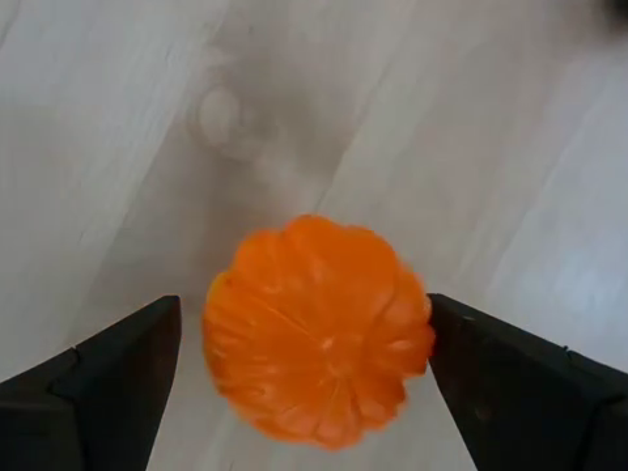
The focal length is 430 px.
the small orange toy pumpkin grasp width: 4.7 centimeters
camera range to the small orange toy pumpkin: 8.8 centimeters
